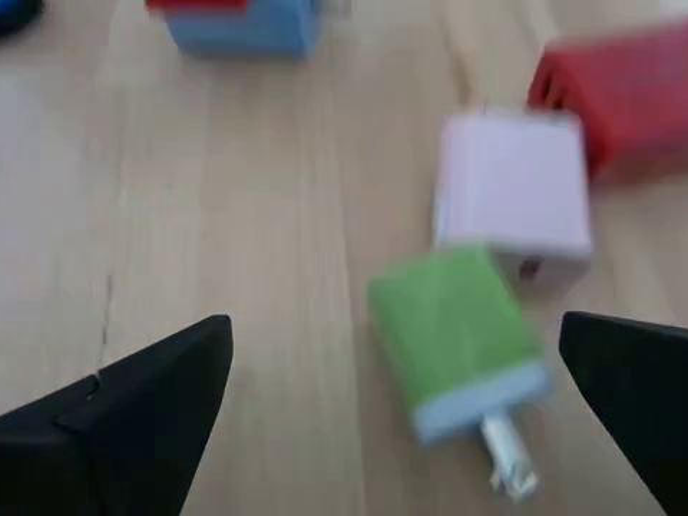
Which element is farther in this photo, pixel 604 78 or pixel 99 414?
pixel 604 78

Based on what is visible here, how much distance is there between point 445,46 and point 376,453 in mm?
152

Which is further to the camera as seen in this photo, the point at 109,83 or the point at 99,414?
the point at 109,83

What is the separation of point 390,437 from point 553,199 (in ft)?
0.25

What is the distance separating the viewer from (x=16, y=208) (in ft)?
0.52

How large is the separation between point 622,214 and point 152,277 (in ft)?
0.49

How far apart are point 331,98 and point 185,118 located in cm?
5.5

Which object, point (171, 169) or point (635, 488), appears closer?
point (635, 488)

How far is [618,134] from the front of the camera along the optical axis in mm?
128

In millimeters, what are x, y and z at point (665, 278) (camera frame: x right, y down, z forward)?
(96, 6, 134)

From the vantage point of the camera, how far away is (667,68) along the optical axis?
0.14 metres

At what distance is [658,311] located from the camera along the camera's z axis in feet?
0.43

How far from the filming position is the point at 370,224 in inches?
5.85

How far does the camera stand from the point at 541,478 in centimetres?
11.4

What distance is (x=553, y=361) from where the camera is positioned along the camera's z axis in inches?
4.97

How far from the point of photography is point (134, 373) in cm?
7.5

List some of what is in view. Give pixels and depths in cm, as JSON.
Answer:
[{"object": "red block", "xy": [655, 95], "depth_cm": 13.2}, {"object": "white block", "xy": [509, 182], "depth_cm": 12.2}]

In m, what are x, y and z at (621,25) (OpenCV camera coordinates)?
(0.113, -0.095, 0.183)
